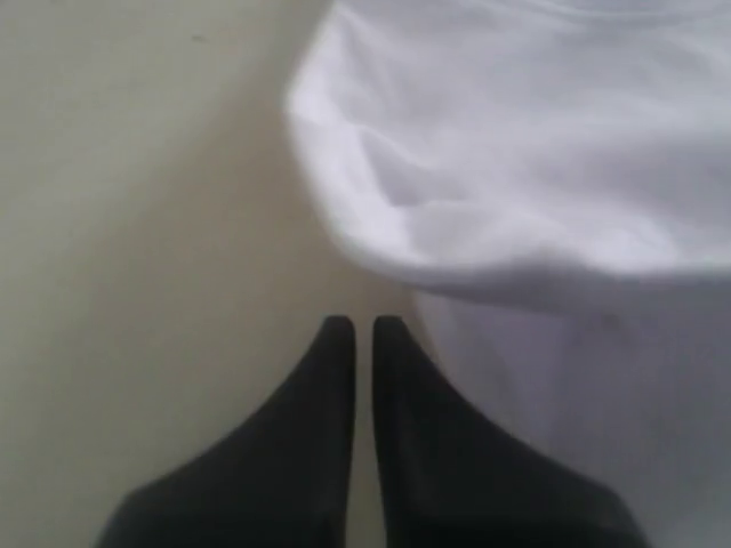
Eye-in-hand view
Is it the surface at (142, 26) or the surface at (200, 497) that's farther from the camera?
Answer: Of the surface at (142, 26) and the surface at (200, 497), the more distant from the viewpoint is the surface at (142, 26).
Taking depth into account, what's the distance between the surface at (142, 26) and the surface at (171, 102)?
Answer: Between the surface at (142, 26) and the surface at (171, 102), the distance is 3.0 cm.
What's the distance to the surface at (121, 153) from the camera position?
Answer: The distance between the lens and the surface at (121, 153) is 17.2 cm.
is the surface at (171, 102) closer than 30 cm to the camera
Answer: Yes.
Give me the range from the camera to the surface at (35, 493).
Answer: In this image, the depth of the surface at (35, 493) is roughly 15.0 cm.
